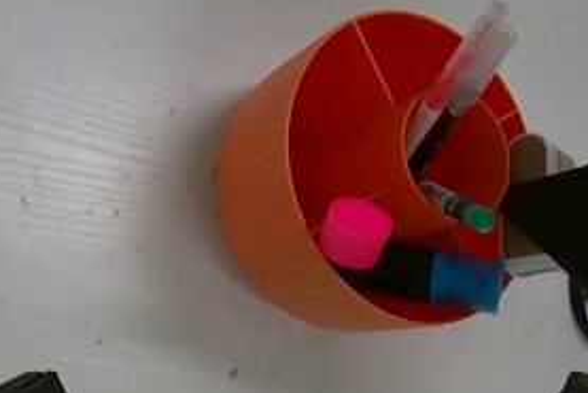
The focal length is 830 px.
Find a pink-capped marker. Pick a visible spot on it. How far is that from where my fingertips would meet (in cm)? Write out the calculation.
Where the fingertips would meet: pixel (313, 389), depth ≈ 14.9 cm
Pink-capped marker: pixel (355, 232), depth ≈ 31.8 cm
Forward = object depth - fingertip depth = 31.8 - 14.9 = 16.9 cm
Right of the fingertips ≈ 1.0 cm
Down from the fingertips ≈ -4.2 cm
Distance = √(forward² + right² + down²) = √(16.9² + 1.0² + (-4.2)²) = 17.4 cm
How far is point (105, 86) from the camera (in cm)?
40.1
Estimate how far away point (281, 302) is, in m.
0.403
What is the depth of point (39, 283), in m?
0.375
